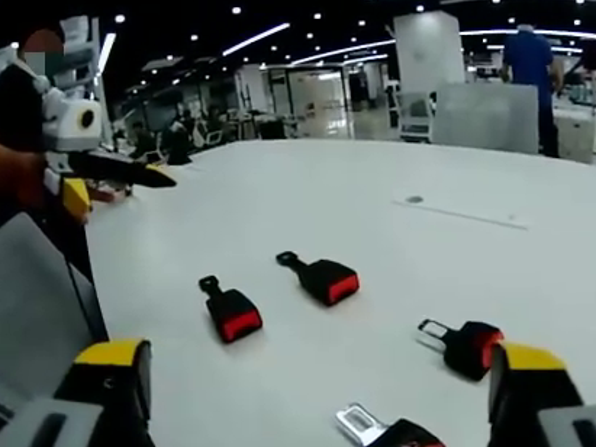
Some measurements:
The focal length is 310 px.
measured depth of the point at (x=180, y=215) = 75.0 cm
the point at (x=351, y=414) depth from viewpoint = 21.3 cm
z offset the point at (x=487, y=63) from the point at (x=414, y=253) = 432.4 cm
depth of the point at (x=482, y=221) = 48.6 cm
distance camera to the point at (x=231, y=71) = 585.6 cm
